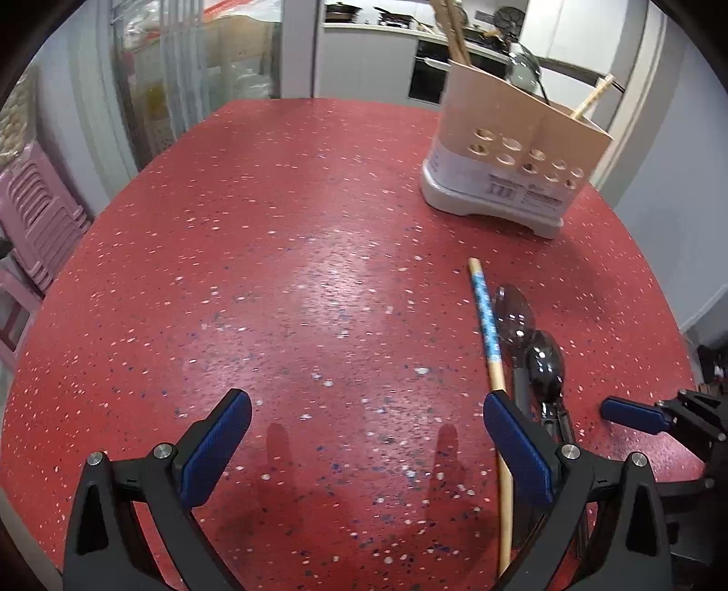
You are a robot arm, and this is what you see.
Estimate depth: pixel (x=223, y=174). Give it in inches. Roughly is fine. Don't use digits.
ten inches
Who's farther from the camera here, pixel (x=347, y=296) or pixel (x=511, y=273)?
pixel (x=511, y=273)
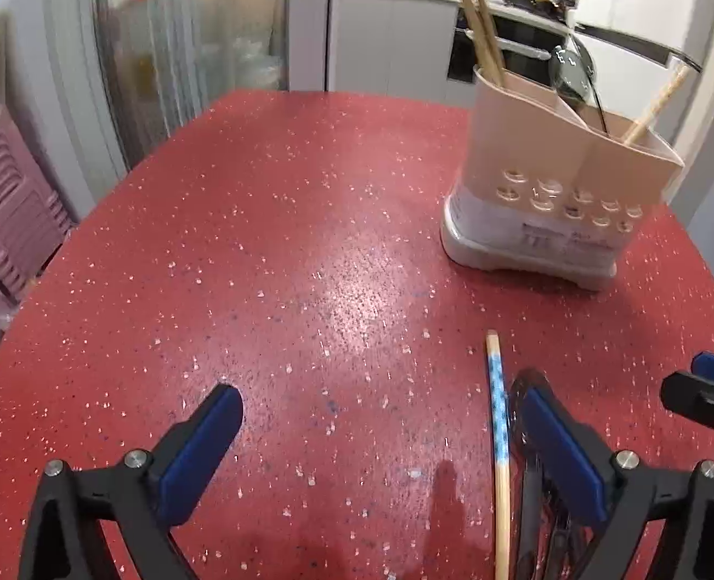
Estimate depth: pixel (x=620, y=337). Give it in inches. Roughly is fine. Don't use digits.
eight inches
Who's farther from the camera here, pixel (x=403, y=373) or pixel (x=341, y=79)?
pixel (x=341, y=79)
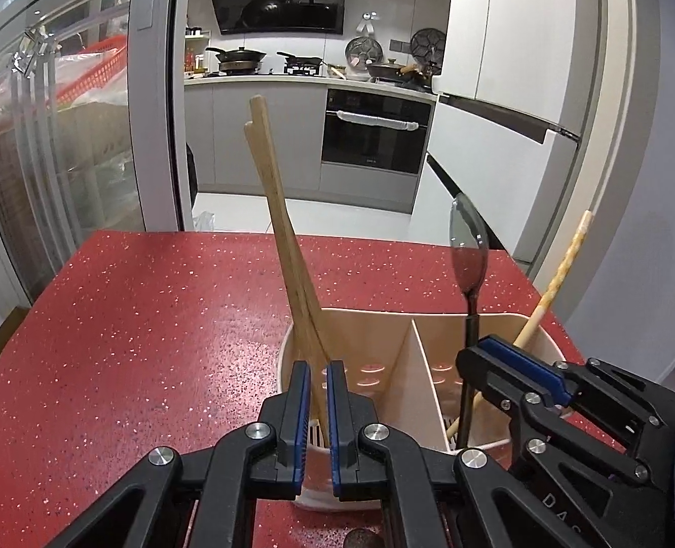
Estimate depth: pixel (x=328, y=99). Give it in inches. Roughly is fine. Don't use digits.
sixty-two inches
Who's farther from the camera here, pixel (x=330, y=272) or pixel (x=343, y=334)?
pixel (x=330, y=272)
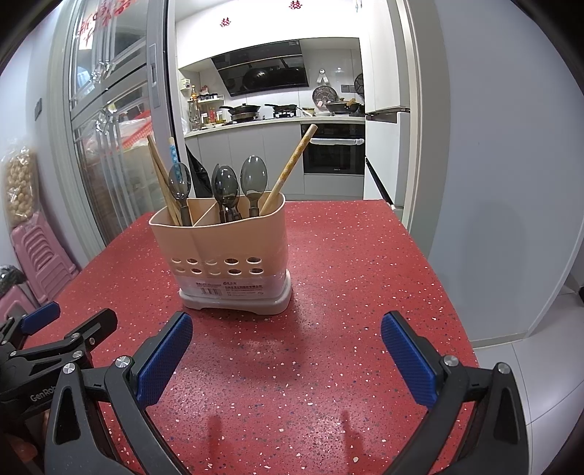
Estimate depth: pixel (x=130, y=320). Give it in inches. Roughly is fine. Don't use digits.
ten inches
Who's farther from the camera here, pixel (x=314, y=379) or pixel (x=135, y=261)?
pixel (x=135, y=261)
